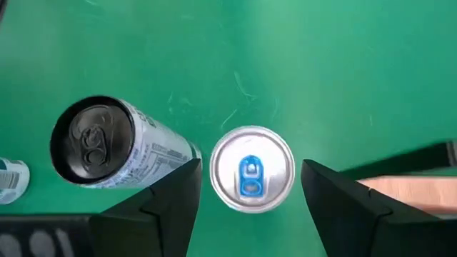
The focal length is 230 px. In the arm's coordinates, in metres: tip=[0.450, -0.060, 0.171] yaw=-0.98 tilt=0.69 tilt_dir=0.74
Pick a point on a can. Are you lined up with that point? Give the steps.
Can: at (251, 163)
Going straight down, the gripper lands at: (254, 176)
Offset right in the picture ~ -0.001 m
Offset up in the picture ~ 0.007 m
Picture right, in the arm's axes = (cos(yaw), sin(yaw)) = (cos(-0.98), sin(-0.98)) = (0.557, -0.830)
Picture up, in the arm's axes = (-sin(yaw), cos(yaw)) = (0.830, 0.557)
Move = offset right * picture right + offset up * picture up = -0.001 * (0.557, -0.830) + 0.007 * (0.830, 0.557) = (0.005, 0.005) m
Target = tip + move = (0.450, -0.060) + (0.005, 0.005) = (0.455, -0.055) m
Distance to move = sqrt(0.005**2 + 0.005**2) = 0.007 m
Lined up (within 0.02 m)? 0.007 < 0.02, so yes
